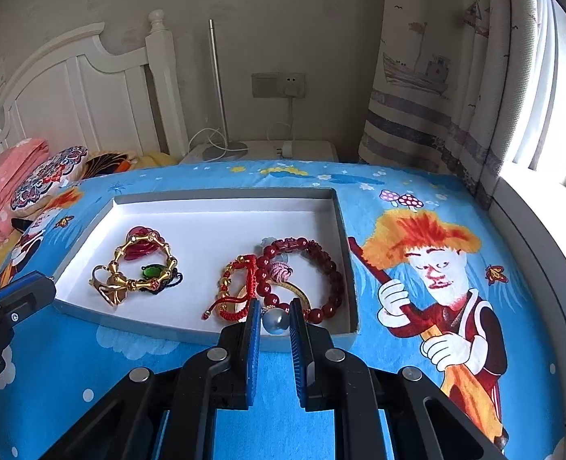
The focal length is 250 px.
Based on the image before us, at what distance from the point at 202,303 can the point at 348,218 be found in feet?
0.601

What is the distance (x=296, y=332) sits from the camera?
0.089m

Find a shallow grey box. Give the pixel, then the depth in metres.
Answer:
(341, 237), 0.223 metres

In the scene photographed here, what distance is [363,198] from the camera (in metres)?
0.311

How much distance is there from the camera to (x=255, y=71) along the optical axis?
28.16 inches

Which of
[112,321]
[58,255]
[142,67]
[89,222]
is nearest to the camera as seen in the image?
[112,321]

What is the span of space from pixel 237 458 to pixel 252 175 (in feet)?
1.089

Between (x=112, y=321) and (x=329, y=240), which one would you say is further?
(x=329, y=240)

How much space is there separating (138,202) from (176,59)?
712 mm

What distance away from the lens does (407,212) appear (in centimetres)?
29.2

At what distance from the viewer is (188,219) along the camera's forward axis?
0.938 ft

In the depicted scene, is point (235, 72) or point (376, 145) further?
point (235, 72)

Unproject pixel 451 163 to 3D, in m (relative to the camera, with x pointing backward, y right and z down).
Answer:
(-0.409, 0.339, -0.138)

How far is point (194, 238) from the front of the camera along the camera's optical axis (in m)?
0.259

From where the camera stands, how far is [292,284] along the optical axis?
8.06 inches

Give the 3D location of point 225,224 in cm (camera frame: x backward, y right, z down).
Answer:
(-27.6, -6.5, -0.7)

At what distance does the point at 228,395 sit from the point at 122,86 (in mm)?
1044

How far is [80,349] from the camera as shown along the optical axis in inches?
6.04
